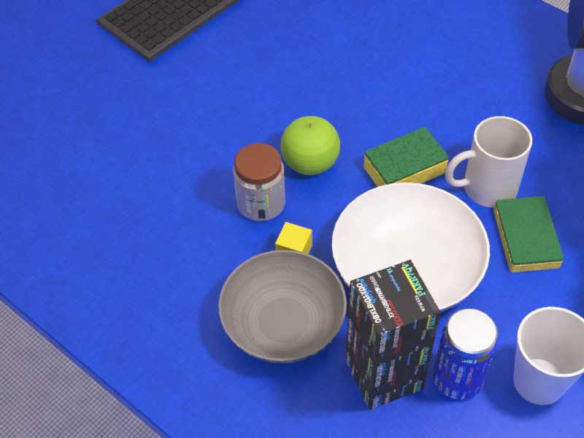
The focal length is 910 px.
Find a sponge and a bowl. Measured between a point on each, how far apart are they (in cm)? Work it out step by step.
Sponge: at (528, 234), depth ≈ 119.1 cm
Bowl: at (415, 236), depth ≈ 121.7 cm
Offset in the image plane ≈ 14.4 cm
Depth offset = 121.7 − 119.1 = 2.6 cm
Straight-line distance = √(offset in the image plane² + depth offset²) = √(14.4² + 2.6²) = 14.6 cm
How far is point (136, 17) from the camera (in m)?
1.463
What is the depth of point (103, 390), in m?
2.076
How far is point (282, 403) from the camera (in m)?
1.086
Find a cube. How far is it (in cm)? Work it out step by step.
Location: (294, 239)
Edge pixels: (279, 235), (312, 239)
Apparent span = √((312 − 279)² + (239 − 235)²) = 33 px
Physical span ≈ 4.3 cm
Distance = focal length × physical span / apparent span = 910 × 4.3 / 33 = 118.6 cm
